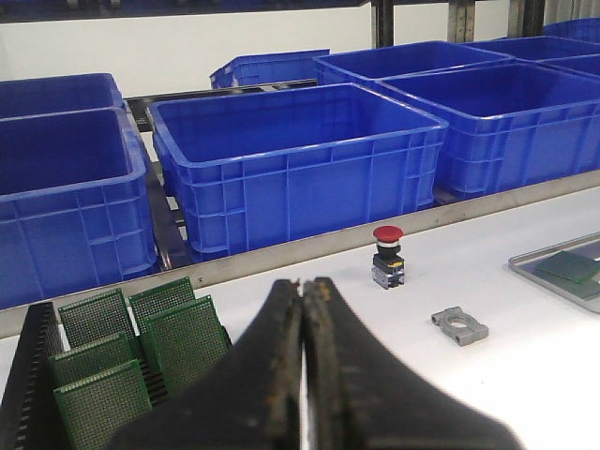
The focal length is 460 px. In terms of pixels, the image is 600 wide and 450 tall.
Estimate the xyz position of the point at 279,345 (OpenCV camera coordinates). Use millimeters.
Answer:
(-4, 24, 81)

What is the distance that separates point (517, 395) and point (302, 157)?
1.186 ft

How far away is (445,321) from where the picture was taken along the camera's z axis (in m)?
0.523

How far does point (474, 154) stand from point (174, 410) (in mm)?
739

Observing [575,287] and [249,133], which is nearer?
[575,287]

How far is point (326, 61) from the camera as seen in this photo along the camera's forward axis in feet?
3.625

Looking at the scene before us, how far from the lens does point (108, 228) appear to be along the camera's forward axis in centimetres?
55.3

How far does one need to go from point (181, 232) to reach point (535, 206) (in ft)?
1.946

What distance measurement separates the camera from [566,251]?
0.650m

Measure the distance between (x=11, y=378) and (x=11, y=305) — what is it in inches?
9.21

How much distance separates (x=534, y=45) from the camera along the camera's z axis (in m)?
1.273

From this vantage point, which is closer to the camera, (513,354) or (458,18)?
(513,354)

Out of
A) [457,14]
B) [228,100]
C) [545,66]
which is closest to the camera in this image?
[228,100]

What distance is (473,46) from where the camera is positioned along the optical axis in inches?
48.04

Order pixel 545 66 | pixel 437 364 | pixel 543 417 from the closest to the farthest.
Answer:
pixel 543 417, pixel 437 364, pixel 545 66

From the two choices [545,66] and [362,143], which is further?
[545,66]

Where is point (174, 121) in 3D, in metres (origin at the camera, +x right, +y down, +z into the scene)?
(-0.219, -0.148, 0.808)

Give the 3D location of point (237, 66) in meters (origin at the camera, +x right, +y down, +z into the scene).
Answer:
(-0.222, -0.492, 1.629)

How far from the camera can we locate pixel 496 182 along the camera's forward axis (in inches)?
30.46

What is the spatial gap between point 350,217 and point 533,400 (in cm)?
34.6

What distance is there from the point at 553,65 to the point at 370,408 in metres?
1.148

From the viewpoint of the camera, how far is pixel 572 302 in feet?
1.818

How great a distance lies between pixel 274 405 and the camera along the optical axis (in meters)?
0.061
